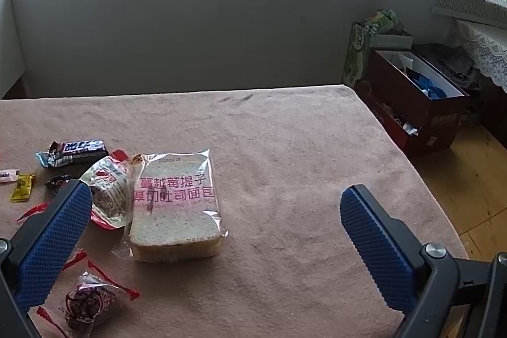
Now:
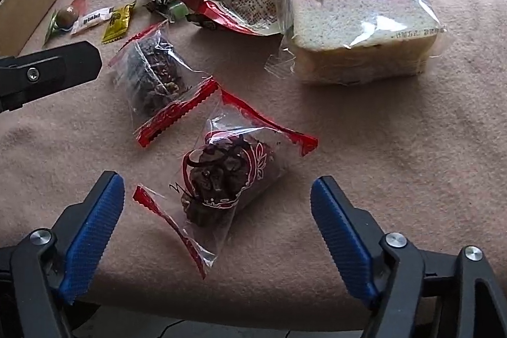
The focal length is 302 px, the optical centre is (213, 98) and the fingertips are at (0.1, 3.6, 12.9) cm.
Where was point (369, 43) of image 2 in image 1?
[172, 243]
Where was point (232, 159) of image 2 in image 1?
[91, 299]
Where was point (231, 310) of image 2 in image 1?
out of view
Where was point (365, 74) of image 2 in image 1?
[172, 258]
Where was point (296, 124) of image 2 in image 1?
[130, 282]
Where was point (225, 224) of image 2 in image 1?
[88, 331]
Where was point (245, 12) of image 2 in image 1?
[106, 208]
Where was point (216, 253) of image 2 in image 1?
out of view
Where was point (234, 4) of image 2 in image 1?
[100, 203]
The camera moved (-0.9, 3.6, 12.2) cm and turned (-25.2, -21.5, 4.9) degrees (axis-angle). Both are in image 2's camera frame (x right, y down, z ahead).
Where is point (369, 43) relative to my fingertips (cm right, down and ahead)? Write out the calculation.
Match in image 1: (172, 243)
Lens distortion: too large to triangulate
Depth ≈ 12.5 cm
Right of the camera ≈ 7.2 cm
Down from the camera ≈ -2.6 cm
From the fingertips = (right, down, depth) − fingertips = (7.2, -2.6, 12.5) − (0.1, 3.6, 12.9) = (7.1, -6.2, -0.4) cm
Between the fingers? no
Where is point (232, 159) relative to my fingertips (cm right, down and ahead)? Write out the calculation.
Match in image 1: (91, 299)
Lens distortion: too large to triangulate
Depth ≈ 11.8 cm
Right of the camera = (x − centre x) × depth / focal length = (232 − 213) × 11.8 / 302 = 0.7 cm
Down from the camera = (y − centre y) × depth / focal length = (159 − 98) × 11.8 / 302 = 2.4 cm
From the fingertips = (right, down, depth) − fingertips = (0.7, 2.4, 11.8) − (0.1, 3.6, 12.9) = (0.6, -1.2, -1.1) cm
Between the fingers? maybe
